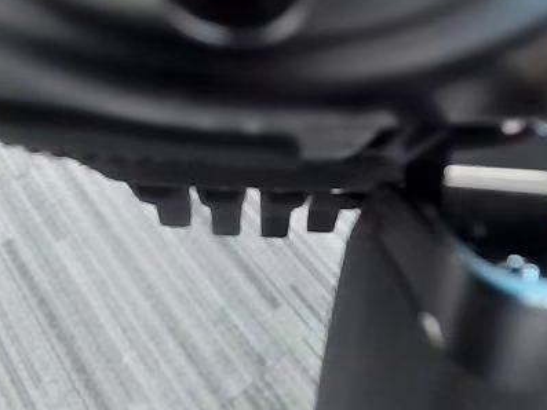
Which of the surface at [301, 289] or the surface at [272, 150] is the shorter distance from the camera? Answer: the surface at [272, 150]
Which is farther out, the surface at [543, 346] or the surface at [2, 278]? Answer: the surface at [2, 278]
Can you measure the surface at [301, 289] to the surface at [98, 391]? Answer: about 289 millimeters
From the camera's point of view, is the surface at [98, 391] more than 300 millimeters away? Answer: yes
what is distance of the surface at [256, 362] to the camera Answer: about 509 millimeters
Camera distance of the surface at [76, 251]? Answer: about 577 millimeters
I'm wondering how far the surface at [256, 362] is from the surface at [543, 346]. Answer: about 512 millimeters
